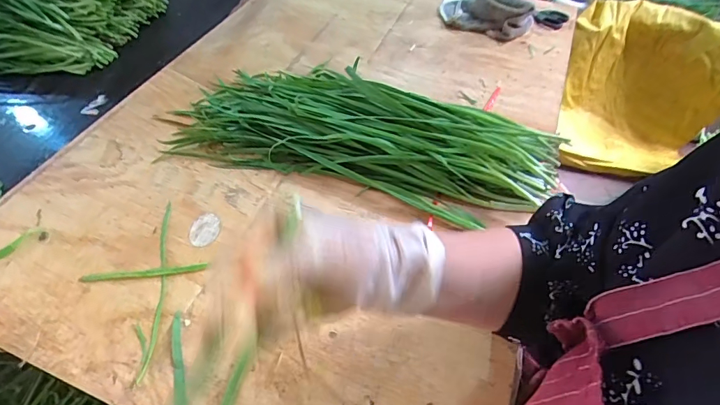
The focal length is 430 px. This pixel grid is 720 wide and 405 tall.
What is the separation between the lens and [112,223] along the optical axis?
1.619ft

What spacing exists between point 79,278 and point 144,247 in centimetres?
6.7

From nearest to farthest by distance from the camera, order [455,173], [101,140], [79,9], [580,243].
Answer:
[580,243], [455,173], [101,140], [79,9]

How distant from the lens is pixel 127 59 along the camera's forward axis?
0.776 metres

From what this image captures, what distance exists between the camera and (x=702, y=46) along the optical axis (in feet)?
4.019

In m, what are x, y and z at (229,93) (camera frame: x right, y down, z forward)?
(-0.189, -0.157, 0.617)

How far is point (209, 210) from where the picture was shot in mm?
505

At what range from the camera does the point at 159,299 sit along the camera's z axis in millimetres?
429

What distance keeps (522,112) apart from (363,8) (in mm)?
388

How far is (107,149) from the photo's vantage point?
1.880 feet

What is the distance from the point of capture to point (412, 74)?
69.6 cm

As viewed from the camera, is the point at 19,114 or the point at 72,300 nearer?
the point at 72,300

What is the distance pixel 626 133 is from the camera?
140.1 centimetres

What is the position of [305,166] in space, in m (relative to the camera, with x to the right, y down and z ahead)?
(-0.069, -0.045, 0.540)

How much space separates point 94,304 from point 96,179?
18.5 centimetres

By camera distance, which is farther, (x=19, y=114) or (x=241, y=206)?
(x=19, y=114)

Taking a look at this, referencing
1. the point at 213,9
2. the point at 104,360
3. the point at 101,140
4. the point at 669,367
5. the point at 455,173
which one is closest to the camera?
the point at 669,367

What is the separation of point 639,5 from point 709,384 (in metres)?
1.437

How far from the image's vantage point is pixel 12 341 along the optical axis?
15.90 inches

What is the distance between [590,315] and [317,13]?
2.509 feet

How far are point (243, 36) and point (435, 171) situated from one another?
0.465m

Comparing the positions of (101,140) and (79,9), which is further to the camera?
(79,9)

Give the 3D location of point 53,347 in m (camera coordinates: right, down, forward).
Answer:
(-0.286, 0.135, 0.399)
